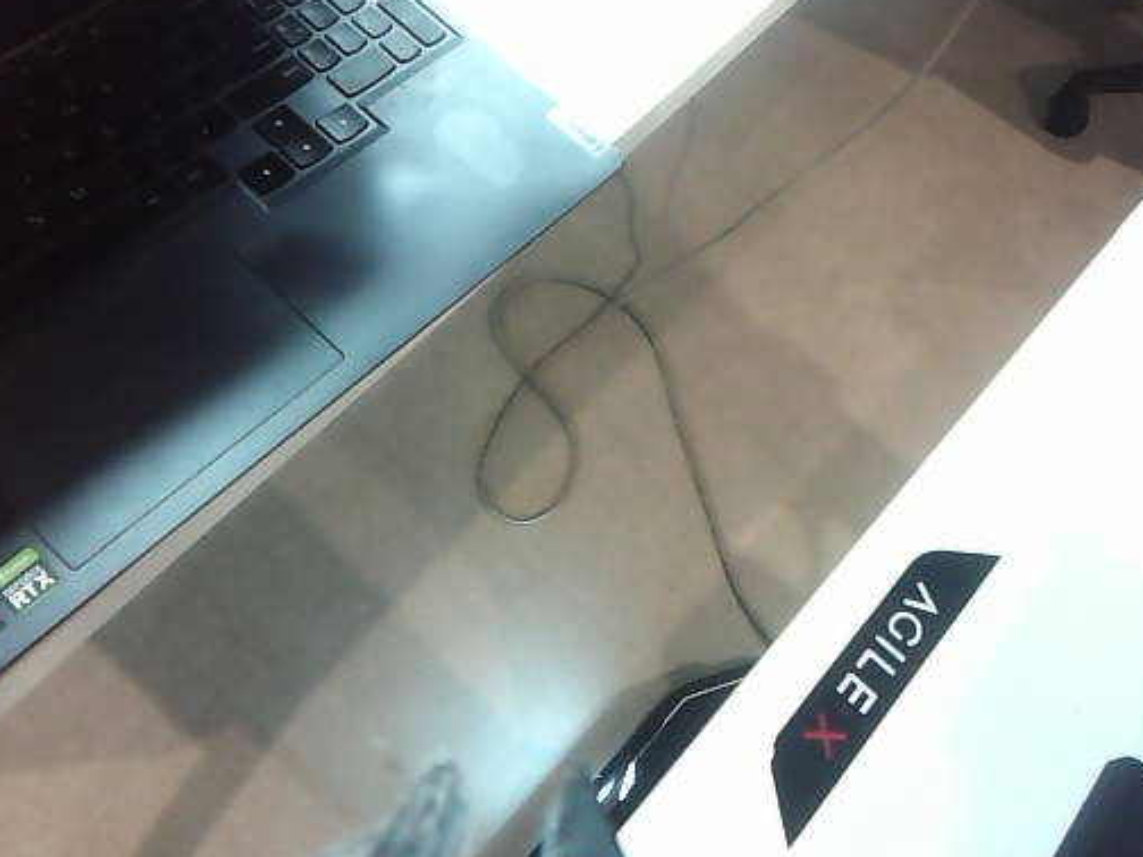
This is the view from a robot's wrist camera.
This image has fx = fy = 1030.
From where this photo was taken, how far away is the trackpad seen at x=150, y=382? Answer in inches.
15.1 in
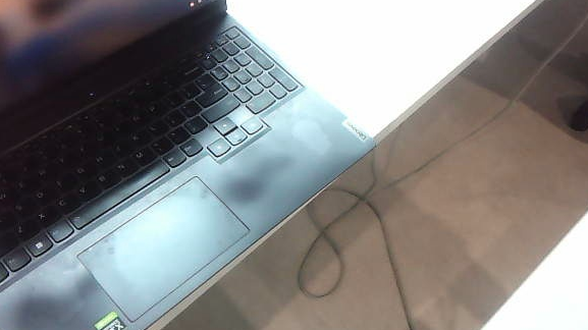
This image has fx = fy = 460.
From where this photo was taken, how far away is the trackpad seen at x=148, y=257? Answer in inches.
15.1 in
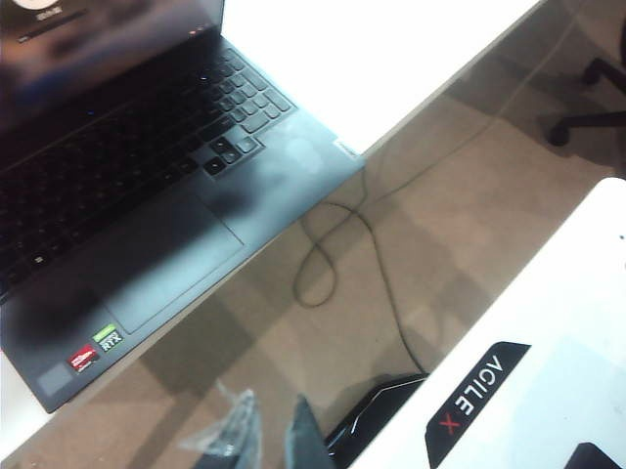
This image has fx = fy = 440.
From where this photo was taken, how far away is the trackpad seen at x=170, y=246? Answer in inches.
15.5 in
